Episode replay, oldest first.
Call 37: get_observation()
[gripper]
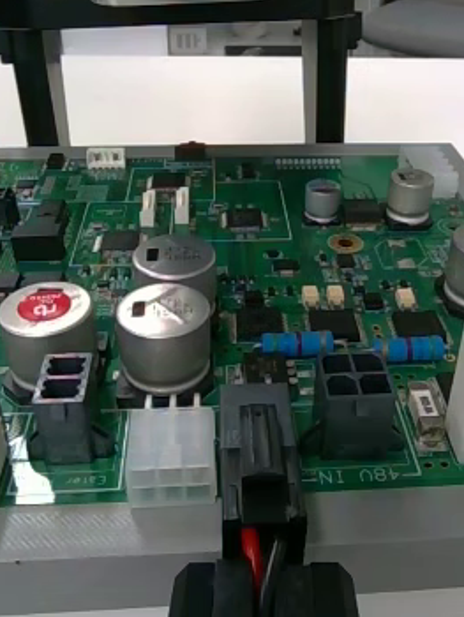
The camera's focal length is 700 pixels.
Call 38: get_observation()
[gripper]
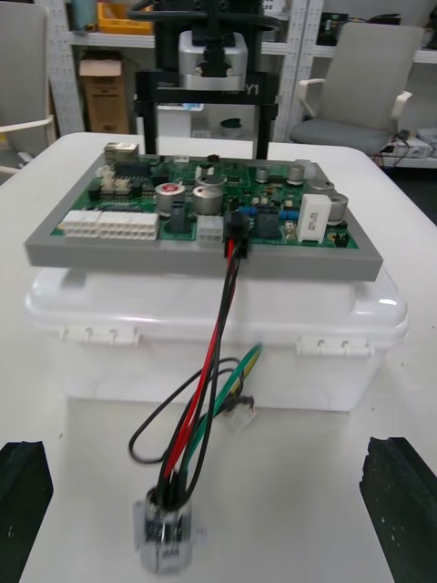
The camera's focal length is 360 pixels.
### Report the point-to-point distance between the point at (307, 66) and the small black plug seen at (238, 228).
The distance separating the point at (307, 66) and the small black plug seen at (238, 228) is roughly 2.537 metres.

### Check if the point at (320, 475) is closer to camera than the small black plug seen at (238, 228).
No.

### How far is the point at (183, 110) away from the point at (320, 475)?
The vector from the point at (183, 110) to the point at (320, 475) has a length of 2.601 metres.

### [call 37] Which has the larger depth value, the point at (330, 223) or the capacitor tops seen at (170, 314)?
In terms of distance to the camera, between the point at (330, 223) and the capacitor tops seen at (170, 314) the larger belongs to the point at (330, 223).

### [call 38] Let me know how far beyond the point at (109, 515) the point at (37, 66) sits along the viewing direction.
The point at (37, 66) is farther from the camera than the point at (109, 515) by 0.877 metres.

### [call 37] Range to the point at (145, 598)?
The depth at the point at (145, 598) is 0.114 metres.

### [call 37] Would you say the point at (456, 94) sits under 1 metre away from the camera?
Yes.

